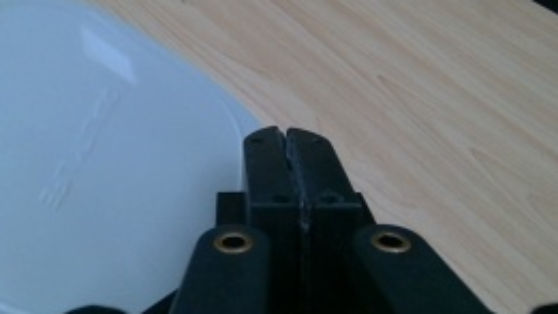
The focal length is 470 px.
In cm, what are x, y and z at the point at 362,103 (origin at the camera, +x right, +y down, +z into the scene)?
(5.2, -3.4, 30.1)

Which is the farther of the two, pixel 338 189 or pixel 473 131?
pixel 473 131

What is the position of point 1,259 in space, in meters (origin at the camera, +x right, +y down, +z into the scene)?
(-0.055, 0.020, 0.088)

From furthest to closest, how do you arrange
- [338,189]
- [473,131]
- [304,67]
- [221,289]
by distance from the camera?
[304,67] → [473,131] → [338,189] → [221,289]

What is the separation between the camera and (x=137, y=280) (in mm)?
94

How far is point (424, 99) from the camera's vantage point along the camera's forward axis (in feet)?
1.016

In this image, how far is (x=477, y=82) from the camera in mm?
327

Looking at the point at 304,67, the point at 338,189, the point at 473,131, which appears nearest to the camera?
the point at 338,189

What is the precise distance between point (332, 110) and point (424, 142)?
58 mm

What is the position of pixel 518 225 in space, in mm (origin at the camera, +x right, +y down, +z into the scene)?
(126, 36, 258)

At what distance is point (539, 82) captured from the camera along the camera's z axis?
333 mm

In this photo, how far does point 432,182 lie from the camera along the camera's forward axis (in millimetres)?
269

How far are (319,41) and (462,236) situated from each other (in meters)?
0.164

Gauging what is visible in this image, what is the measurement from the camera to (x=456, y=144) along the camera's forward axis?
28.8 centimetres

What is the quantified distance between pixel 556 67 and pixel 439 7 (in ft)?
0.314

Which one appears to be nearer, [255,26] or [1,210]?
[1,210]

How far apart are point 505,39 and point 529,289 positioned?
0.667 feet

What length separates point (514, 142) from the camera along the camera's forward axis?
0.295m

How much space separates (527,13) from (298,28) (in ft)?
0.629

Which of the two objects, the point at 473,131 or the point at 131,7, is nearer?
the point at 473,131

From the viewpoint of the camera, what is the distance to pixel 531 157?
0.289m

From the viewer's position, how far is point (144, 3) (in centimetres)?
34.1

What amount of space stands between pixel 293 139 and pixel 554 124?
0.262m
